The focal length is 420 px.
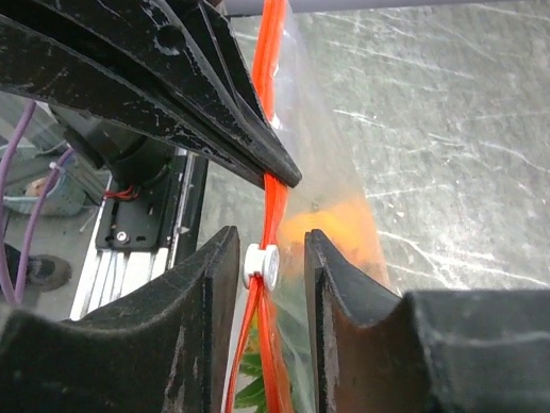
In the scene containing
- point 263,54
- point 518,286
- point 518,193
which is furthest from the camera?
point 518,193

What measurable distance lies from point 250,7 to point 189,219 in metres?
0.347

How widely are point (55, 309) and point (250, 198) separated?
109.3cm

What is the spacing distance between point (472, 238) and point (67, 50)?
0.392 metres

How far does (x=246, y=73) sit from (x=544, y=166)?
38.9 cm

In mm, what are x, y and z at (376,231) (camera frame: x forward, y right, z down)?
(419, 101, 25)

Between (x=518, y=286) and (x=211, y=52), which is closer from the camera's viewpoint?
(x=211, y=52)

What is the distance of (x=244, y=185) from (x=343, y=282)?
1.238ft

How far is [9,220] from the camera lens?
1.444m

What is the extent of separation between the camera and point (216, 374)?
4.02 inches

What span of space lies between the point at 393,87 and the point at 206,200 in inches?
10.18

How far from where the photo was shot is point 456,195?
0.425 meters

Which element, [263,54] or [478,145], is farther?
[478,145]

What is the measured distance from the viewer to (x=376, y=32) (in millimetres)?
538

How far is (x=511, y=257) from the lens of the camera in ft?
1.281

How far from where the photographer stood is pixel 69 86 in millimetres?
116

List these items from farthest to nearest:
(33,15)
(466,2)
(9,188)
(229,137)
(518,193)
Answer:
(9,188) > (466,2) > (518,193) > (229,137) > (33,15)

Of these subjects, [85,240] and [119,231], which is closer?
[119,231]

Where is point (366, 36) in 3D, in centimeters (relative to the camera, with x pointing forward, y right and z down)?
(53.6, 12.1, -22.4)

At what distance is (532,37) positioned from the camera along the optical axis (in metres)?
0.499

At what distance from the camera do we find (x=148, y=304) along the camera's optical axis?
0.260 ft

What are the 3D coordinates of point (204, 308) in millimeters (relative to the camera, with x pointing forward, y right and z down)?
(90, -15, 21)

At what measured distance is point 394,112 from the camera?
1.572 ft
